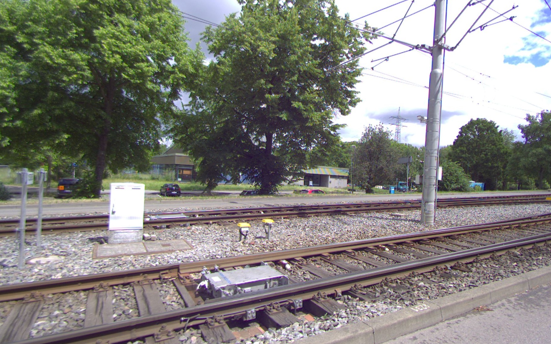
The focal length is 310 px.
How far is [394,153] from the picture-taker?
103 feet

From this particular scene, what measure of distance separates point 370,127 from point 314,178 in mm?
38285

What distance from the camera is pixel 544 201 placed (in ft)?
55.5

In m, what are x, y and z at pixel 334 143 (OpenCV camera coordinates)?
(4.09, -1.86, 21.15)

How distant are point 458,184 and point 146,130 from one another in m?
27.6

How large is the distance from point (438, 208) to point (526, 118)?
43.3 meters

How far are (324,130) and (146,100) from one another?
1240 cm

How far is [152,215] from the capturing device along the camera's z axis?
8.53 m

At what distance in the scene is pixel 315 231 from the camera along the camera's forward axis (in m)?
7.33

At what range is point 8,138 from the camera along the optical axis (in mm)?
13170

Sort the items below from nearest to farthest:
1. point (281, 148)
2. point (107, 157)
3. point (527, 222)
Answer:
point (527, 222)
point (107, 157)
point (281, 148)

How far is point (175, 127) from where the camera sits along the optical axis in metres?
21.3

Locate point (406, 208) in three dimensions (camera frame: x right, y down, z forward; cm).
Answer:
(556, 147, 1280)

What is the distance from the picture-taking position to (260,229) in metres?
7.70

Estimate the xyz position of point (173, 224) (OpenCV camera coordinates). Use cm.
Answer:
(-267, 133, 810)

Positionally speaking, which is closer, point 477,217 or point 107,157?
point 477,217

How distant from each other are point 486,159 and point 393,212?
5311 cm

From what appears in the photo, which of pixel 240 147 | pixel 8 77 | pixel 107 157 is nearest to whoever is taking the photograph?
pixel 8 77

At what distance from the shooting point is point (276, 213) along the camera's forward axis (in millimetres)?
9894

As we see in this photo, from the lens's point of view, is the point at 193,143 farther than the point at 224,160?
No

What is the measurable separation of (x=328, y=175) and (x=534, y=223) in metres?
57.8

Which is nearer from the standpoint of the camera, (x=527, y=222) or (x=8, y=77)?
(x=527, y=222)

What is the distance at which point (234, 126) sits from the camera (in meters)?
20.6
